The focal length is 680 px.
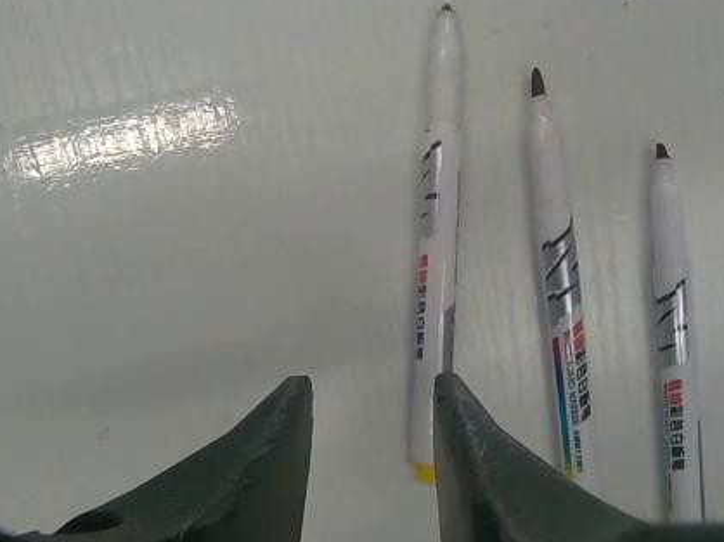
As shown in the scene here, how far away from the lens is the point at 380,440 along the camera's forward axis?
7.76 inches

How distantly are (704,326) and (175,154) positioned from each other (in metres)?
0.15

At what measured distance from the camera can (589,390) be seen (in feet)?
0.61

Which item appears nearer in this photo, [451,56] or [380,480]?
[451,56]

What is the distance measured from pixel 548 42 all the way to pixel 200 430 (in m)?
0.14

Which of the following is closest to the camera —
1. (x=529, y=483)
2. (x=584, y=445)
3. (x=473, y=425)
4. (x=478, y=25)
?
(x=529, y=483)

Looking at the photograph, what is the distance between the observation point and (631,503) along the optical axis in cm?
20.2

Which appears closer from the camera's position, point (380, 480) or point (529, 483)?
point (529, 483)

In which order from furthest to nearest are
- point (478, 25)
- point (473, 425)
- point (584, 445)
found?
point (584, 445)
point (478, 25)
point (473, 425)

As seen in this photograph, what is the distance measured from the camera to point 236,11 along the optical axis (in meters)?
0.17

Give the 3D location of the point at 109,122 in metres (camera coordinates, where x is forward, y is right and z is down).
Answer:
(0.175, -0.064, -0.038)

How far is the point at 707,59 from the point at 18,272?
191mm

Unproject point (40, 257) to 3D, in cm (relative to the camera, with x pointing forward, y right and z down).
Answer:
(18.4, -8.5, -0.4)

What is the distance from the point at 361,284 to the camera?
0.609 ft

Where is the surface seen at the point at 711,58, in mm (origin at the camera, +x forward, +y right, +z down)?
(171, 92, -56)

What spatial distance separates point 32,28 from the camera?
17.0 centimetres

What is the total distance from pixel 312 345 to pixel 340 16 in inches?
3.43

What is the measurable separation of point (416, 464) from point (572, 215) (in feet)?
0.28

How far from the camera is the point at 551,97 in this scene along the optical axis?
17.4 centimetres

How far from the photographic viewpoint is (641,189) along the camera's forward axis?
0.18 meters

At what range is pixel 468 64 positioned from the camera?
6.76 inches

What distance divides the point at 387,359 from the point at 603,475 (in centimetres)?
7.7

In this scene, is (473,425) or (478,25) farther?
(478,25)
